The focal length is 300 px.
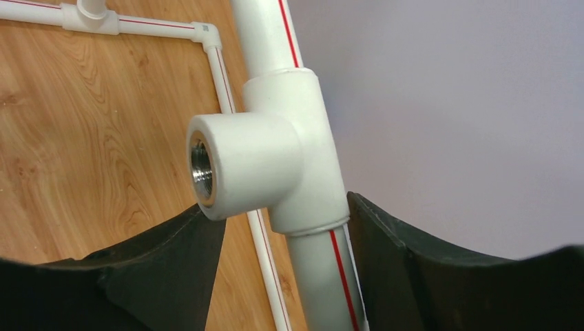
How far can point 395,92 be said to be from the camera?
48.0 centimetres

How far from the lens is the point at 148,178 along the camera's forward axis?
0.45m

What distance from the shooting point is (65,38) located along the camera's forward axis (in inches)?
16.34

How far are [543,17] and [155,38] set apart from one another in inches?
21.33

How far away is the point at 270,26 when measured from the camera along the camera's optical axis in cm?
12.0

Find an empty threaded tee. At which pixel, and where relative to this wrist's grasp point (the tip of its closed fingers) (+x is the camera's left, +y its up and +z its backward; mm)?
(255, 166), offset (5, 17, 50)

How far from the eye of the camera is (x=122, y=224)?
1.357 ft

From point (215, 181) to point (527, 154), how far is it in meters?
0.44

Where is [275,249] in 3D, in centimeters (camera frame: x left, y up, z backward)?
(2.5, -16.2, -55.5)

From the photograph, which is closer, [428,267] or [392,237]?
[428,267]

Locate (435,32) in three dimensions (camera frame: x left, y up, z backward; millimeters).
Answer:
(-206, 184, -412)

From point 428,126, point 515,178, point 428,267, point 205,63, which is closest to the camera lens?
point 428,267

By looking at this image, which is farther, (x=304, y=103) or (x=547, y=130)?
(x=547, y=130)

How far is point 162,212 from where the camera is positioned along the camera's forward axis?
44.9cm

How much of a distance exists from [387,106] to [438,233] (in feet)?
0.76

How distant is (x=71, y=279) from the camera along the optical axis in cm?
4.6

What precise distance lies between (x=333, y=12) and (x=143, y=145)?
388 mm

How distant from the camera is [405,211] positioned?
0.53m
